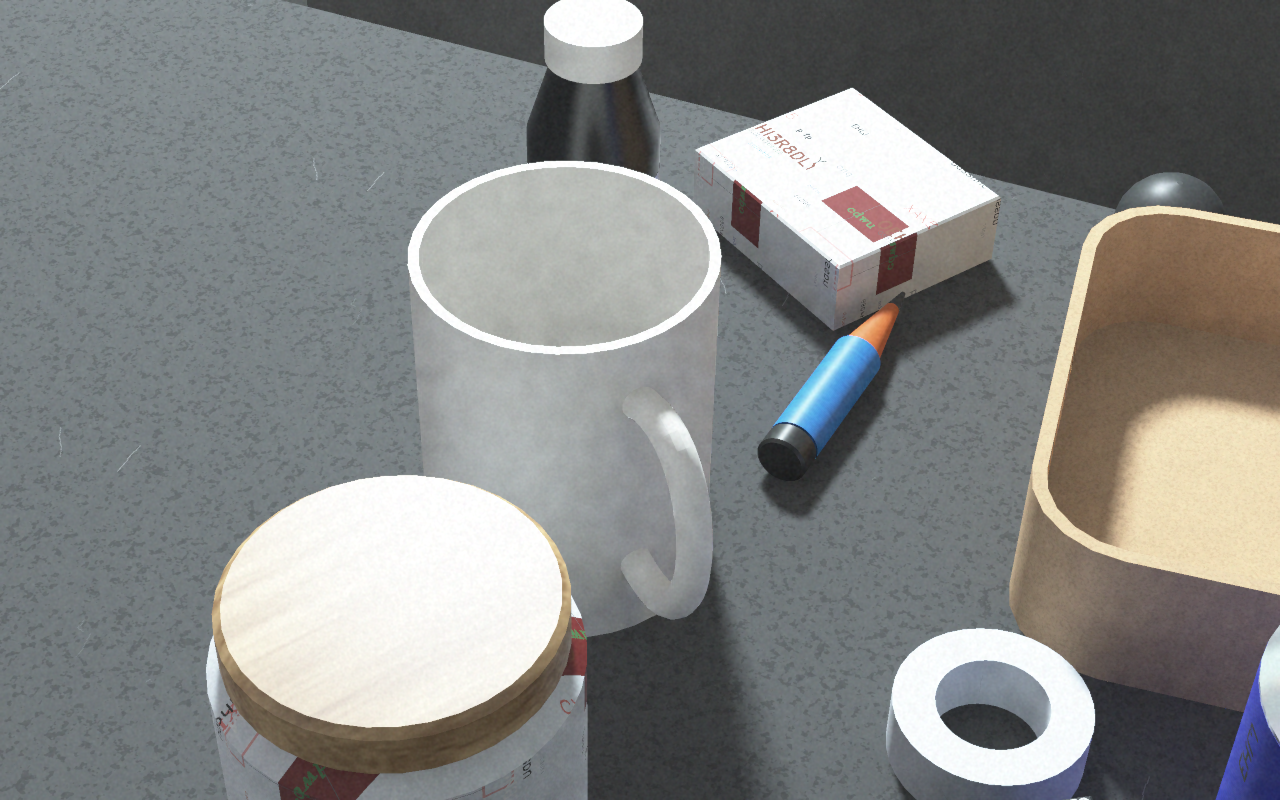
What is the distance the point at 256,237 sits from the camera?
0.759 meters

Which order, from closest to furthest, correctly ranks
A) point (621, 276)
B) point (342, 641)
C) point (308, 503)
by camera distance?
point (342, 641) < point (308, 503) < point (621, 276)

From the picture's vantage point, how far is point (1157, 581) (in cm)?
57.7

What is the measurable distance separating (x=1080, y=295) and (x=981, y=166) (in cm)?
53.2

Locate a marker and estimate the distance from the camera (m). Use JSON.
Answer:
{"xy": [827, 397], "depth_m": 0.674}

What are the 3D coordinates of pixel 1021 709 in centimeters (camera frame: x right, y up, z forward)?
(10.9, -8.8, 59.5)

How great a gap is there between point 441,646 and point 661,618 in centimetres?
17.9

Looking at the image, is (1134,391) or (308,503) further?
(1134,391)

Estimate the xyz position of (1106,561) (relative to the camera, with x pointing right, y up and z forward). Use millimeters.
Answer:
(129, -45, 579)

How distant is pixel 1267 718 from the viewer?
0.463 meters

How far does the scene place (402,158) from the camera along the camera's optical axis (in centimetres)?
79.7

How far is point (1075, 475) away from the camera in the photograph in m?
0.668

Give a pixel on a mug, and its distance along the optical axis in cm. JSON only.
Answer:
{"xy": [577, 402], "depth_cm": 55.5}

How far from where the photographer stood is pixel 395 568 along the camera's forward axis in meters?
0.469

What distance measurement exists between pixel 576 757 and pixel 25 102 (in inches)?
17.94

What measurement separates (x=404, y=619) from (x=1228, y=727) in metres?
0.264

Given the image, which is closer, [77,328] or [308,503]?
[308,503]

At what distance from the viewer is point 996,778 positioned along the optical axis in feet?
1.829

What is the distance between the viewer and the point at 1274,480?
0.667 meters
